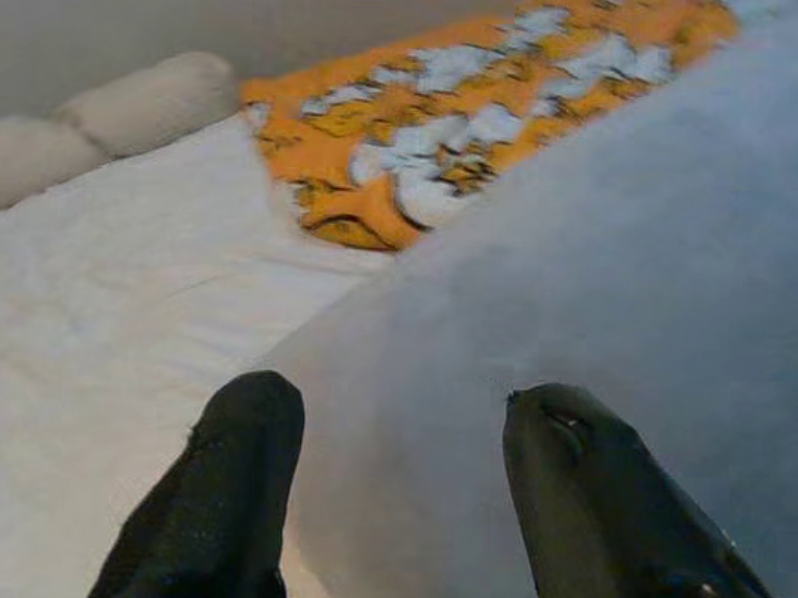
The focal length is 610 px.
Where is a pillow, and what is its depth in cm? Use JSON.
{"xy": [143, 111], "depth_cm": 96.7}
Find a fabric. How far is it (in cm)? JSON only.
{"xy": [382, 140], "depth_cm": 71.0}
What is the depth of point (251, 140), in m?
0.862
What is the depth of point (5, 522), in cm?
40.6
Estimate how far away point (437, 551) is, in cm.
17.3
